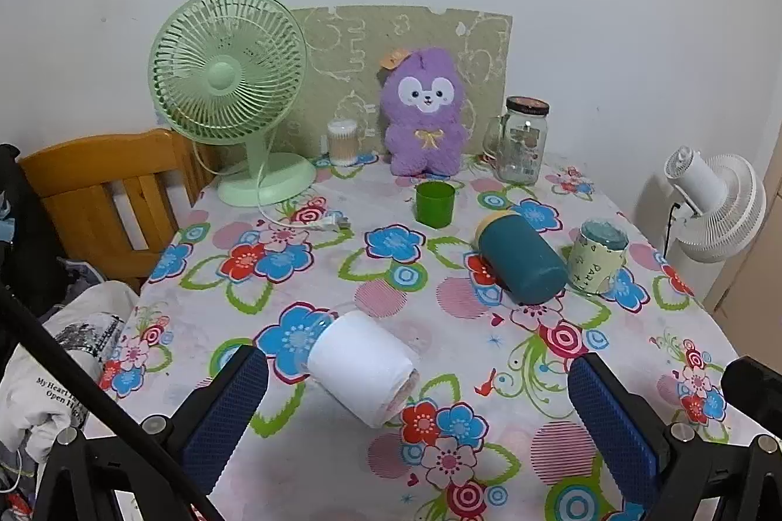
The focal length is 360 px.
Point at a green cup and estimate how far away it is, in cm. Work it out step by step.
Position in the image: (434, 204)
Endpoints: (415, 201), (453, 207)
Span in the image = √((453 − 415)² + (207 − 201)²) = 38 px
Actual span ≈ 5.0 cm
Depth = focal length × actual span / span in the image = 360 × 5.0 / 38 = 47.4 cm
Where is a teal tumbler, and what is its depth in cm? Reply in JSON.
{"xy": [521, 263], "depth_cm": 35.3}
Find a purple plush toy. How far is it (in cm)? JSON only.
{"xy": [425, 113], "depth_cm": 54.8}
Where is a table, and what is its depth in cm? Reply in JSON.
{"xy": [307, 512], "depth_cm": 19.3}
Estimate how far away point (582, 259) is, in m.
0.365
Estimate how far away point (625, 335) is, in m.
0.328
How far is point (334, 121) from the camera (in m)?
0.609
